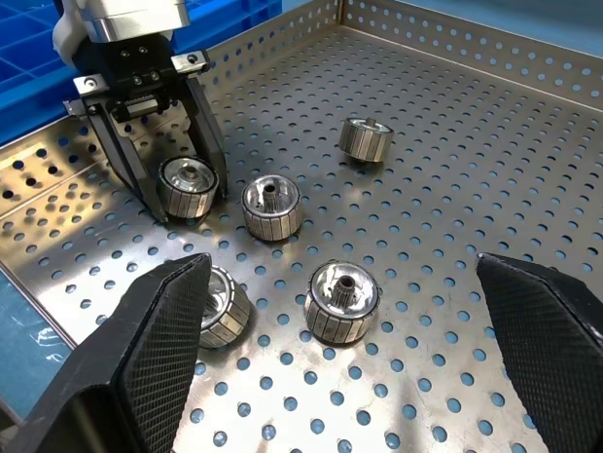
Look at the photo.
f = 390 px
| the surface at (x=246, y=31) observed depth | 344 mm. |
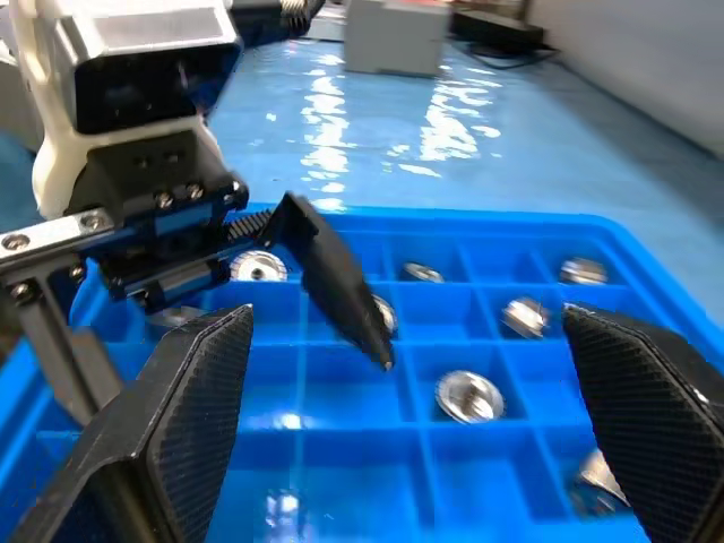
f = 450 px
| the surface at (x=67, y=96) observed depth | 106 mm. |
